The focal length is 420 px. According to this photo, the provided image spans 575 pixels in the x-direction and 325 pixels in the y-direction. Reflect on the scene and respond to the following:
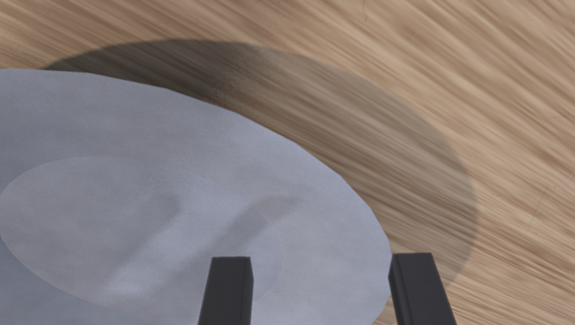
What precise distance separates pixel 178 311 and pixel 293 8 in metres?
0.210

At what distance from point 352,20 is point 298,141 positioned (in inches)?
2.11

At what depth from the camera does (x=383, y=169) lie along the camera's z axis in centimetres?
17.9

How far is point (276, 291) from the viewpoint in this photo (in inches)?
9.60

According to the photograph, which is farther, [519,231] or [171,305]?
[171,305]

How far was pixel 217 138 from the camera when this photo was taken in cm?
14.7

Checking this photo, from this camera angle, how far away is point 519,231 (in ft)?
0.677

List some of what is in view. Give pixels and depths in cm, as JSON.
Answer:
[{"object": "plate", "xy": [167, 204], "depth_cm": 19.3}]

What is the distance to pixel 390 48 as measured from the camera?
0.458ft

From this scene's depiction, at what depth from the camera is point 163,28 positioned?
0.137 metres

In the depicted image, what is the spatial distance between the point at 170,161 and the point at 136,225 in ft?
0.170

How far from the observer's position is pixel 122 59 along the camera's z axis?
14.5cm

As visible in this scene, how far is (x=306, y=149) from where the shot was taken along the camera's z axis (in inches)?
6.78

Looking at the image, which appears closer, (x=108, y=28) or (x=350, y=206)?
(x=108, y=28)

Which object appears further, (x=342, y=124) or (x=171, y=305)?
(x=171, y=305)

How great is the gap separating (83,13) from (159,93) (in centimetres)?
3.8

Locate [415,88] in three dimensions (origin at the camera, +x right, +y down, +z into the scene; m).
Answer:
(0.045, -0.026, 0.150)

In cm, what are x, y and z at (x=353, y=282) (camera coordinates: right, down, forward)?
(3.3, 6.0, 21.1)
